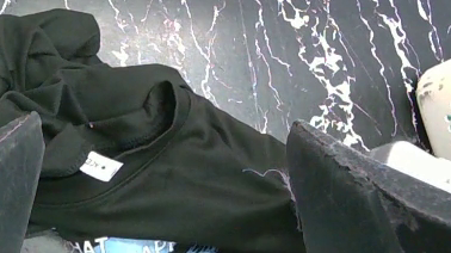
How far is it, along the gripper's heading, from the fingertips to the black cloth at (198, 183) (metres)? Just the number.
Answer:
0.066
